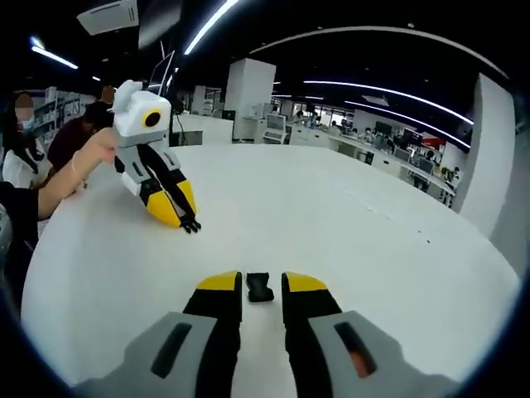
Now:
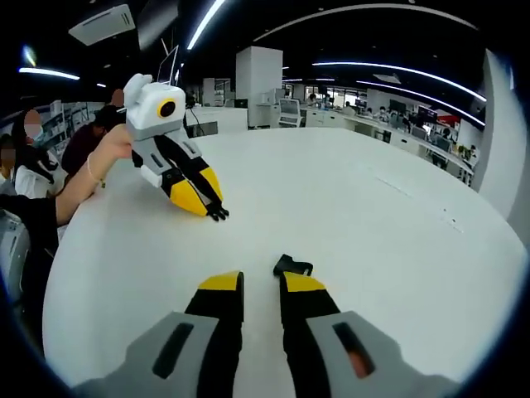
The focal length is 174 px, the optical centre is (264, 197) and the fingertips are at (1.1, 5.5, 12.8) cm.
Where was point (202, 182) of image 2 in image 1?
[178, 195]
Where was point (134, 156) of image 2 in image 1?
[117, 162]
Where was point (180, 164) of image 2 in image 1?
[159, 175]
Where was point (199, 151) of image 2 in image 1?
[178, 163]
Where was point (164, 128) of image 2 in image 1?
[147, 138]
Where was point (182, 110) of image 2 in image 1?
[167, 121]
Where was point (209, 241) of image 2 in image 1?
[181, 252]
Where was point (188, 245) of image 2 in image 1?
[161, 254]
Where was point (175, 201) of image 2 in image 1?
[152, 210]
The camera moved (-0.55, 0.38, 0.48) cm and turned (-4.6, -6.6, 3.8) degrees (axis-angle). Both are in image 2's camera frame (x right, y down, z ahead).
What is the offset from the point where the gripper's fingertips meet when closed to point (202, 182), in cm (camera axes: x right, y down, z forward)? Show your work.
Match in image 1: (178, 195)
Lens distortion: small
With the camera's turn undone = (178, 195) rotated by (4.6, 6.6, -3.8) degrees = (201, 186)
Parallax in y = 186 − 182 = 4 px, too small to triangulate
Depth by eye ≈ 21.7 cm
Right of the camera ≈ -8.1 cm
Down from the camera ≈ -1.9 cm
From the fingertips = (right, down, depth) − fingertips = (-8.1, -1.9, 21.7) − (1.1, 5.5, 12.8) = (-9.2, -7.4, 8.9) cm
Between the fingers? no
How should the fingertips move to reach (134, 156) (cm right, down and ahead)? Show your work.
Match in image 1: (117, 162)
Lens distortion: too large to triangulate
Depth by eye ≈ 18.2 cm
Right of the camera ≈ -17.5 cm
Down from the camera ≈ -5.5 cm
From the fingertips = (right, down, depth) − fingertips = (-17.5, -5.5, 18.2) − (1.1, 5.5, 12.8) = (-18.6, -11.0, 5.4) cm
Between the fingers? no
